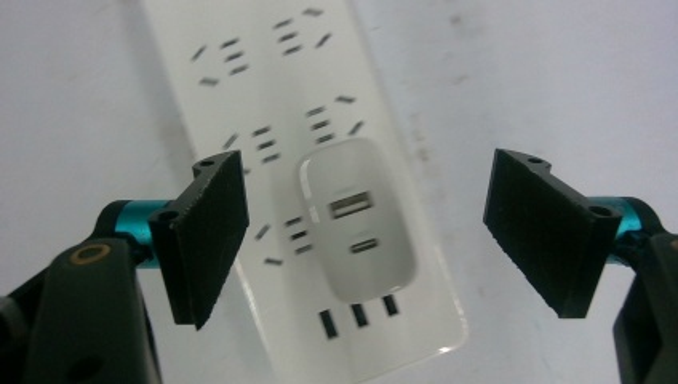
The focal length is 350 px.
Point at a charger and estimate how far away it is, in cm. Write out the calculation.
Pixel: (360, 218)
Opposite edges: (331, 144), (379, 297)
Apparent size = √((379 − 331)² + (297 − 144)²) = 160 px
True size ≈ 6.9 cm
Distance = focal length × true size ÷ apparent size = 350 × 6.9 ÷ 160 = 15.1 cm
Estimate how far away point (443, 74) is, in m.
0.185
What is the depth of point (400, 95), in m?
0.184
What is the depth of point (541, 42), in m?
0.187
